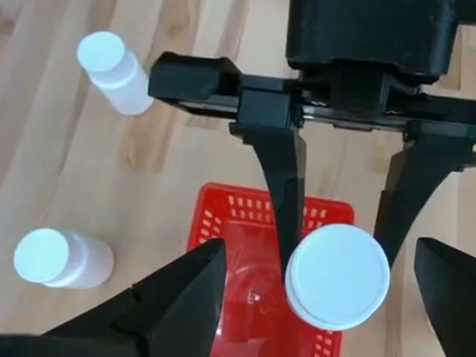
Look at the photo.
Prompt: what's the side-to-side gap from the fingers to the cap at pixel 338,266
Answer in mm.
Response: 5mm right

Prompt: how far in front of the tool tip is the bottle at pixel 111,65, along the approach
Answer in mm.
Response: 209mm

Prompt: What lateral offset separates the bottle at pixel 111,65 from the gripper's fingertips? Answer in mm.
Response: 149mm left

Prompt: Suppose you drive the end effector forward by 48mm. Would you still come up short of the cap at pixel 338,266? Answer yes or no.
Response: no

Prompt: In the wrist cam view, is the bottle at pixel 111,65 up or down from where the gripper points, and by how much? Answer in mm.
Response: 45mm up

